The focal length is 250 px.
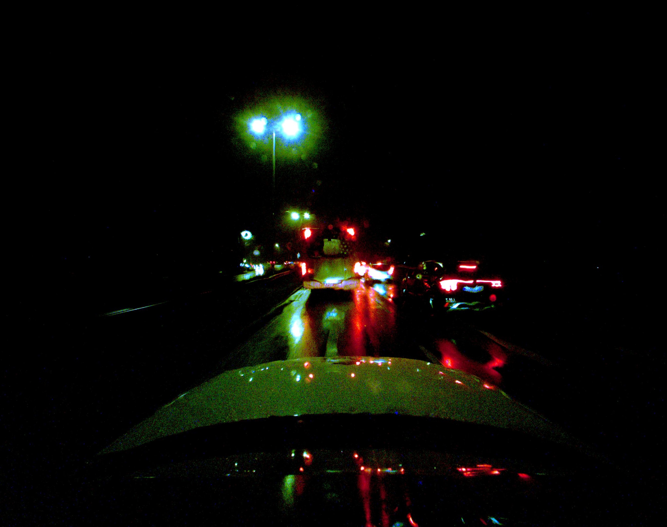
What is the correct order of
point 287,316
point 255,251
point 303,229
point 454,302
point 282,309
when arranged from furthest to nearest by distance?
point 255,251
point 303,229
point 282,309
point 287,316
point 454,302

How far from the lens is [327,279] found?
10.9 metres

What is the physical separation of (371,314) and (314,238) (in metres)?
4.80

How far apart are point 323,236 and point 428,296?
5431mm

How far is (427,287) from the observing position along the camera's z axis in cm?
690

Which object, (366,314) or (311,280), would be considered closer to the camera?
(366,314)

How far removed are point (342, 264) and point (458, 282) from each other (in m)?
5.58

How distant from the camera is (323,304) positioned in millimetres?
10915

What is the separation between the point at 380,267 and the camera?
18.2 metres

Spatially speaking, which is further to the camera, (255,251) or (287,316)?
(255,251)

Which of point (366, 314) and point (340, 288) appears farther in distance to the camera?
point (340, 288)

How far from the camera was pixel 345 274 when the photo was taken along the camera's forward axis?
10.9m

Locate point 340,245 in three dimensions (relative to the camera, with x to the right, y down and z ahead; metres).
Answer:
(0.10, -0.70, 10.86)

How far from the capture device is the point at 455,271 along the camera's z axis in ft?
20.2

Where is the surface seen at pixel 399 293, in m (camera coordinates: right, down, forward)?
(2.91, 1.47, 11.88)

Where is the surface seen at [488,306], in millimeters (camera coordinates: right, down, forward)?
(3575, 1029, 5926)

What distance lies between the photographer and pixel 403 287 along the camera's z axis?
31.0ft

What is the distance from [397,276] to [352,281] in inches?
310

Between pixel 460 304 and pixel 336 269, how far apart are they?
18.9 ft

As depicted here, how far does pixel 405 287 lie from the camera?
30.8ft

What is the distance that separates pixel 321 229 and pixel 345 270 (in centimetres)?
202

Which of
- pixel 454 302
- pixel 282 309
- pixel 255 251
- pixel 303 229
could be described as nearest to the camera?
pixel 454 302

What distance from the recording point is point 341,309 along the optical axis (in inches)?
425
